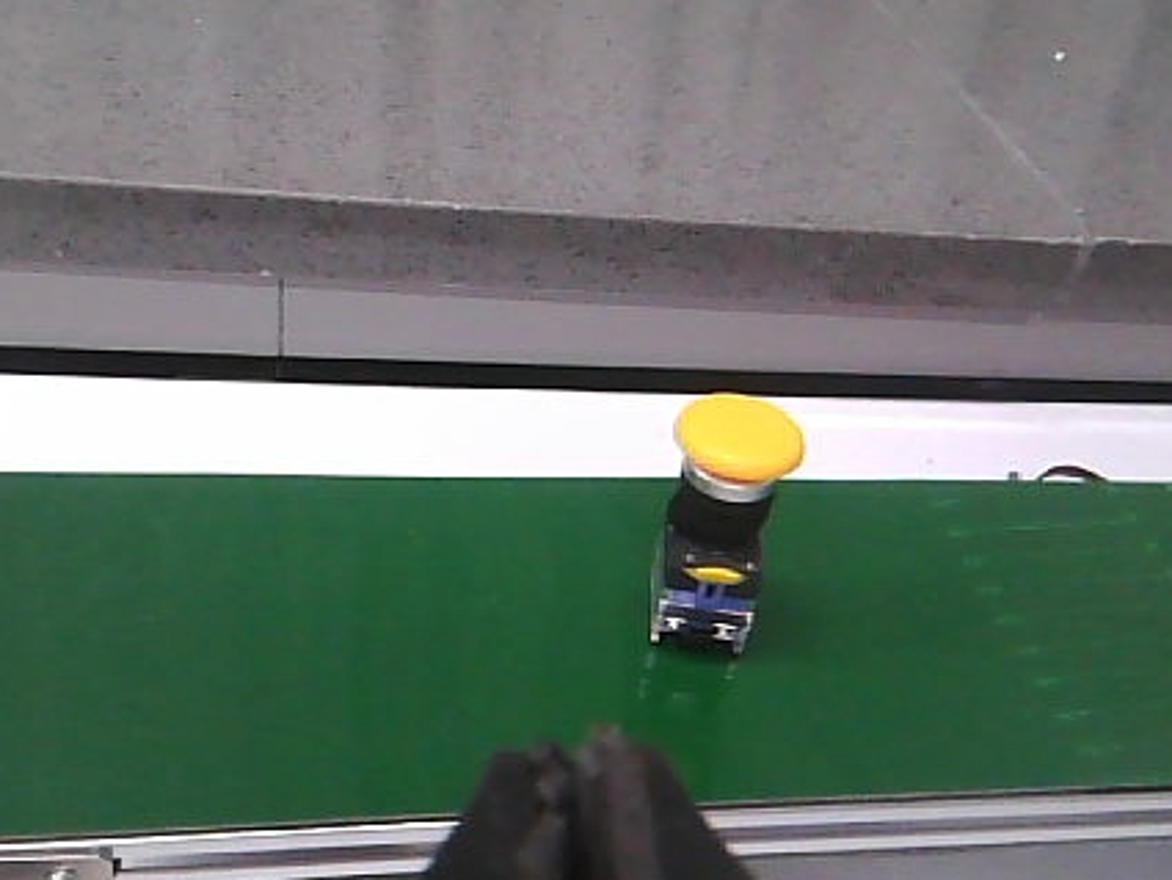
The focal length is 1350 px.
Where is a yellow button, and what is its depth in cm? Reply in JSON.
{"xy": [737, 437], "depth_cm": 37.9}
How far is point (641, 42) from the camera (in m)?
0.78
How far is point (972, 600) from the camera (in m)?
0.46
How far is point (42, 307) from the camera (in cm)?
59.8
